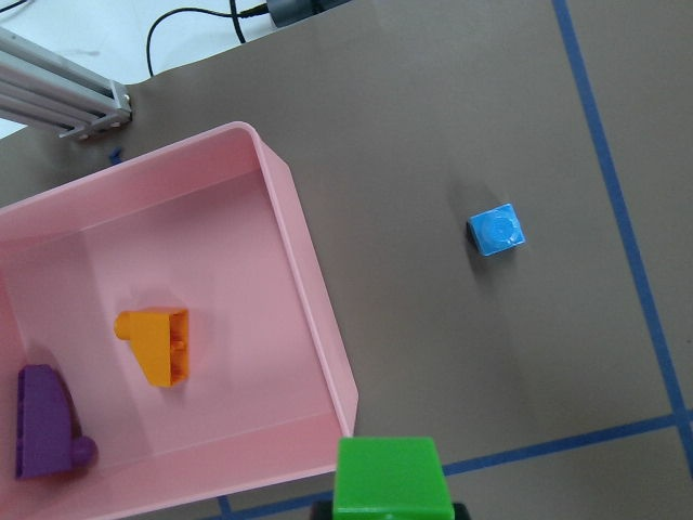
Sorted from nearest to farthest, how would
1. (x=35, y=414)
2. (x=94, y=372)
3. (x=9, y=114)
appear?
(x=9, y=114) → (x=35, y=414) → (x=94, y=372)

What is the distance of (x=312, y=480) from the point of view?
0.442m

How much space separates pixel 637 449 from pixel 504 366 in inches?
4.75

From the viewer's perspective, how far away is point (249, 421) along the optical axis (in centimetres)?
44.7

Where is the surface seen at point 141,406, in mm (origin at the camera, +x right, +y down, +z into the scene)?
(-192, 138, 464)

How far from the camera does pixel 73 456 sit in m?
0.449

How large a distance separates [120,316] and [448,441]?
0.983 feet

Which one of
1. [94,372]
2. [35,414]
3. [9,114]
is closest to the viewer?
[9,114]

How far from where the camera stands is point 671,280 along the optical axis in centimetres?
38.8

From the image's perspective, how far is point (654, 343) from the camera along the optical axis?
392 mm

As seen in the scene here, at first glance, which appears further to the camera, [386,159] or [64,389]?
[64,389]

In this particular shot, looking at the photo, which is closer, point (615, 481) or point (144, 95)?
point (615, 481)

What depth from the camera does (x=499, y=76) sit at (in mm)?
402

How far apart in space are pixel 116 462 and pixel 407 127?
1.334 feet

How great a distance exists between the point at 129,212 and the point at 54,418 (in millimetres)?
196

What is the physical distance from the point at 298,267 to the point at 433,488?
0.216m

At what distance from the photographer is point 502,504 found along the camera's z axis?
1.365ft

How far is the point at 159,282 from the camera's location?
456mm

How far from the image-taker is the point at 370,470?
0.146m

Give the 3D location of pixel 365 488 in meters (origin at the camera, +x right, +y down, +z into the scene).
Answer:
(0.005, 0.064, 0.139)

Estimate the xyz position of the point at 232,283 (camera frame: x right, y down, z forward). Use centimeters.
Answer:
(-10.3, 2.2, 44.5)

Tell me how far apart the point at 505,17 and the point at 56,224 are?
1.347ft

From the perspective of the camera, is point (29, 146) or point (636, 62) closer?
point (636, 62)
